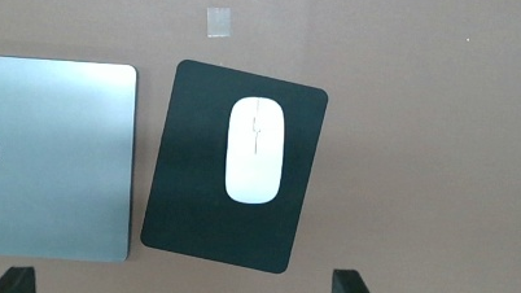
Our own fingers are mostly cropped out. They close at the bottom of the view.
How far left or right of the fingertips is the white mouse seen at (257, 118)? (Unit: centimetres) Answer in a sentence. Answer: In the left-right direction, the white mouse seen at (257, 118) is displaced from the claw by 5.2 centimetres to the right.
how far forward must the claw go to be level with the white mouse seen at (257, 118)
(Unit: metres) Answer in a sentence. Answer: The forward distance from the fingertips along the gripper's pointing direction to the white mouse seen at (257, 118) is 0.356 metres.
